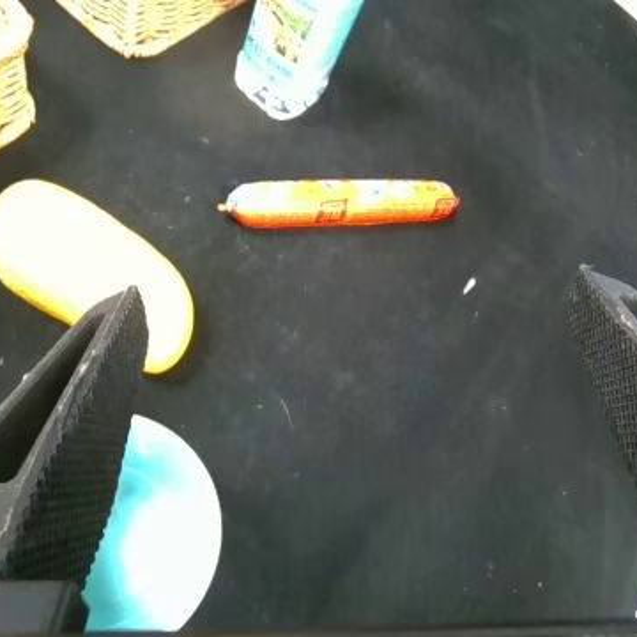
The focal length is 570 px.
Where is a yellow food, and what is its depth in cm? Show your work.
Position in the image: (68, 257)
Edges: (62, 320), (120, 223)
Size in pixels = sqrt((120 - 62)**2 + (320 - 223)**2) = 113 px
True size ~ 5.6 cm
Depth = focal length * true size / size in pixels = 570 * 5.6 / 113 = 28.2 cm
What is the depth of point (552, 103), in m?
0.524
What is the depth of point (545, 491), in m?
0.354
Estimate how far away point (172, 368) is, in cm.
30.7
